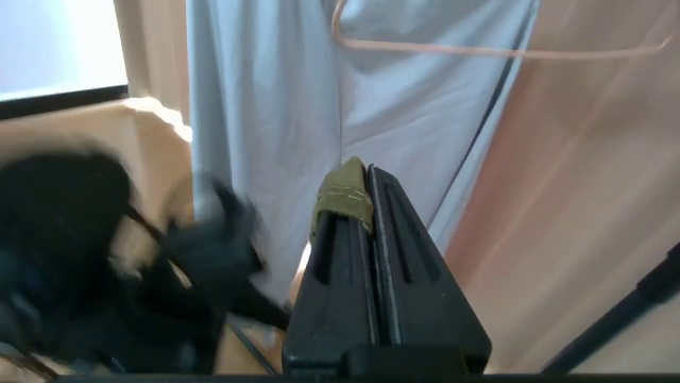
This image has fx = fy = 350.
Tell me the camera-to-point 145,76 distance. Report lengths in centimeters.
132.0 centimetres
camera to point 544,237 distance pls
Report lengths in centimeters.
70.4 centimetres
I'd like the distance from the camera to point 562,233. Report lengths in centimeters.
67.9 centimetres
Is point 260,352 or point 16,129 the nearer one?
Point 260,352
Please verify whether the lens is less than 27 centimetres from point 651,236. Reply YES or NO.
NO
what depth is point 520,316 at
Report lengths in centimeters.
82.1 centimetres
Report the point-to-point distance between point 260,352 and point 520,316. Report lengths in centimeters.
66.0 centimetres
